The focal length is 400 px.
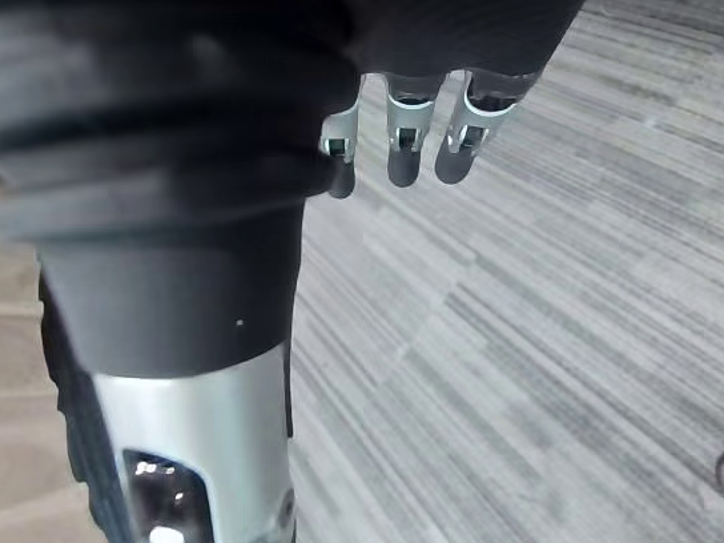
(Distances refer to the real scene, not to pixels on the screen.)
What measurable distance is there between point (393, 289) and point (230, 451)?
28.28 inches

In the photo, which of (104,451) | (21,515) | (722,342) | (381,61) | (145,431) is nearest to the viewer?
(145,431)

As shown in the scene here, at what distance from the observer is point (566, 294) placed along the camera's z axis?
604mm

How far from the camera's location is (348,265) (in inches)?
33.45

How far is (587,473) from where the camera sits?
1.789ft

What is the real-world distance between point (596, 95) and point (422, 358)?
1.639ft

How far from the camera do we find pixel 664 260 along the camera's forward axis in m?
0.546

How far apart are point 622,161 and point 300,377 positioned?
0.687m

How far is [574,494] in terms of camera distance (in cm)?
55.0

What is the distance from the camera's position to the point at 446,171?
0.190 m

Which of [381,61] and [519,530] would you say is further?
[519,530]

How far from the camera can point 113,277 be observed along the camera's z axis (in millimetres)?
53

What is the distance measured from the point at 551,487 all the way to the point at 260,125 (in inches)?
26.10

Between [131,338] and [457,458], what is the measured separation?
26.98 inches

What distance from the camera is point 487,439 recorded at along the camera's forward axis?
0.627m

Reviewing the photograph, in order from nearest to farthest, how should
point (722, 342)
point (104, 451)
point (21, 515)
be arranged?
1. point (722, 342)
2. point (21, 515)
3. point (104, 451)

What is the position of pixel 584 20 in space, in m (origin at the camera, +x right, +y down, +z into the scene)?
(0.361, -0.407, 0.675)

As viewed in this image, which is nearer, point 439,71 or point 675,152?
point 439,71

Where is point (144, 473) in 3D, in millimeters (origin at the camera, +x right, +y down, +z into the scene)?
(-34, 31, 62)

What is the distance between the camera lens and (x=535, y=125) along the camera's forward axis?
26.85 inches

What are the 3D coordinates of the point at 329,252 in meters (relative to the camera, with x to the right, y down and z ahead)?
(-0.072, -0.043, 0.884)

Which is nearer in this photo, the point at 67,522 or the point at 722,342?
the point at 722,342

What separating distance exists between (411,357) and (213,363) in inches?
27.36
